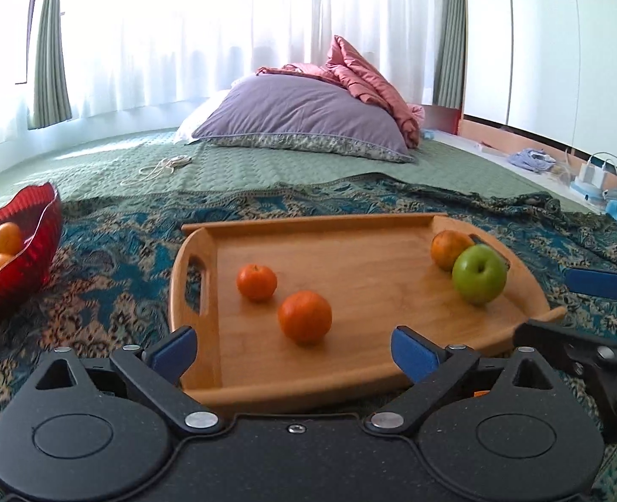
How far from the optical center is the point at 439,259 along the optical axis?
32.7 centimetres

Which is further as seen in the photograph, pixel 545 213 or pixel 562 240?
pixel 545 213

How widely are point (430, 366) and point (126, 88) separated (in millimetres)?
1724

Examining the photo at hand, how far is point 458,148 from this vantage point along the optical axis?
1136 mm

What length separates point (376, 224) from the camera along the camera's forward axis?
422 mm

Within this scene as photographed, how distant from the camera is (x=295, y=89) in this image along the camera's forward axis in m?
0.927

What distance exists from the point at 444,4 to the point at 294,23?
0.923 metres

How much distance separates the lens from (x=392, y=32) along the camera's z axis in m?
1.387

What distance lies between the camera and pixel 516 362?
76 millimetres

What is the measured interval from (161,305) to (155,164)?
0.628m

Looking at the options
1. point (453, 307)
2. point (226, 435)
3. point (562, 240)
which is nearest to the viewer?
point (226, 435)

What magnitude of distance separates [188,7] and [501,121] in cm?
162.3

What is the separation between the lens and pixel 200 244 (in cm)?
32.3

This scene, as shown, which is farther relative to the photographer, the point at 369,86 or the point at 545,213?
the point at 369,86

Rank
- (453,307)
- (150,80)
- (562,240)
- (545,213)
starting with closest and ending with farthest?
(453,307), (562,240), (545,213), (150,80)

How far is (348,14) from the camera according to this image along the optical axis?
4.358 feet

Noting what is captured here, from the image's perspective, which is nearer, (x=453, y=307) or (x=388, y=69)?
(x=453, y=307)

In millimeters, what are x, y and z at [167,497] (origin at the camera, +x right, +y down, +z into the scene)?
(-22, 40, 35)

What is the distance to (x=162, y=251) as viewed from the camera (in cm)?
34.0

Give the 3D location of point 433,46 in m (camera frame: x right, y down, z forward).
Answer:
(0.742, -1.184, 1.457)

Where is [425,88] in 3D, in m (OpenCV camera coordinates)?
(0.690, -0.944, 1.587)

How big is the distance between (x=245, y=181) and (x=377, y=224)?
30.5cm

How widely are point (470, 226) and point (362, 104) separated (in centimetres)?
68.9
